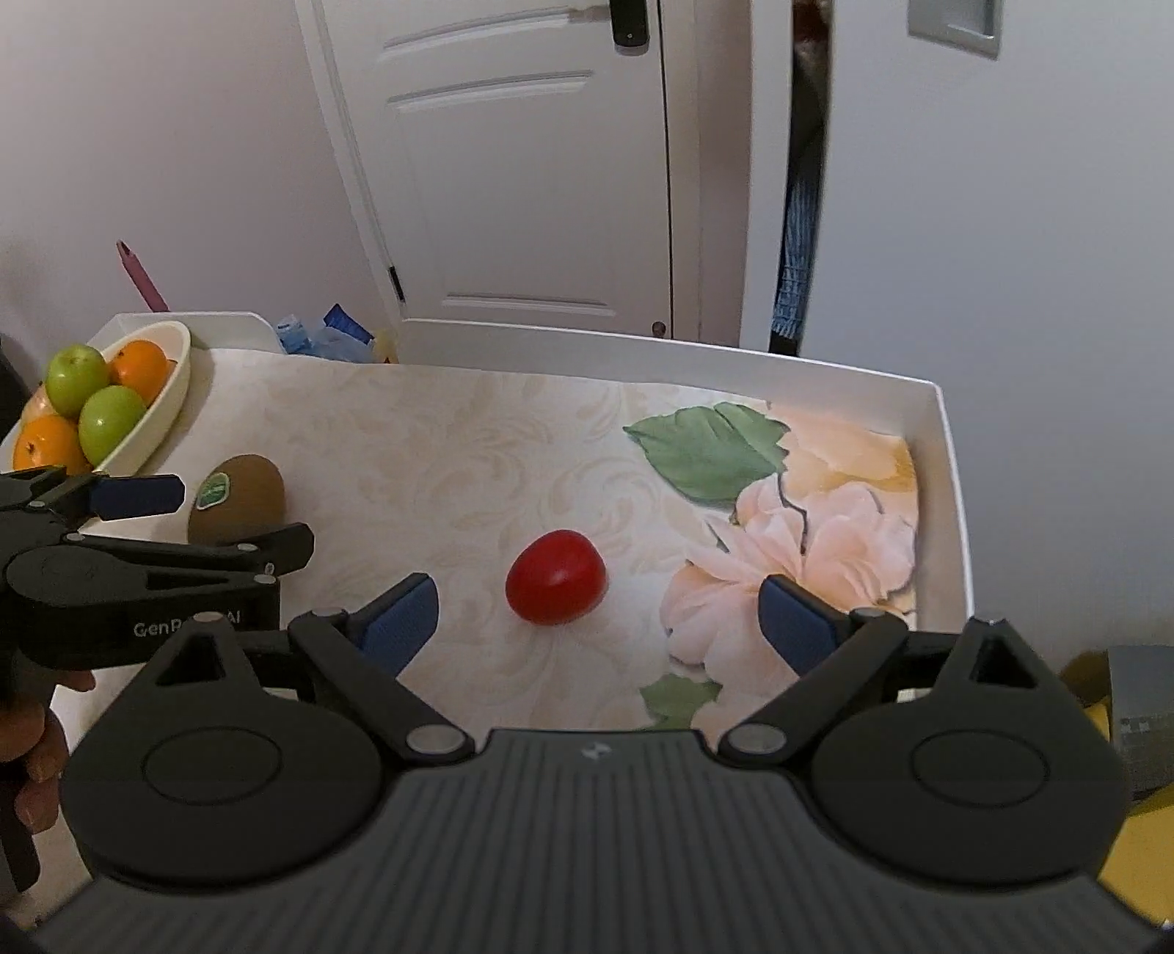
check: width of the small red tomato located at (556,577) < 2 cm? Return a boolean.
False

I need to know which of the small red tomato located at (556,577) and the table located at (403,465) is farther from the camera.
The table

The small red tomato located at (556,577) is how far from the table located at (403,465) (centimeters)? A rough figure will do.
Roughly 11 cm

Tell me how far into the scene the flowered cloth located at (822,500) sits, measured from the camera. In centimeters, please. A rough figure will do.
Roughly 21 cm

